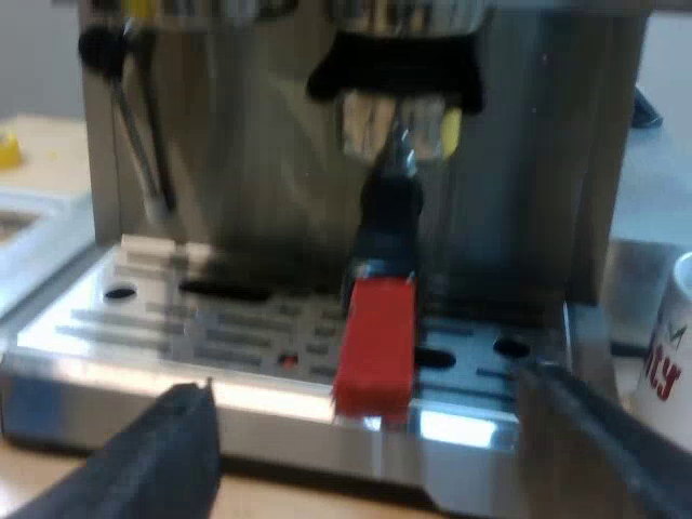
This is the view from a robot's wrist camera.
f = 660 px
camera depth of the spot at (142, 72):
15 inches
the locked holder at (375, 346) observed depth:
8 inches
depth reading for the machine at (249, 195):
16 inches
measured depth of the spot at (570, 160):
14 inches
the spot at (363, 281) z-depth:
9 inches
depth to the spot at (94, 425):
13 inches
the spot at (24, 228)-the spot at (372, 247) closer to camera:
the spot at (372, 247)
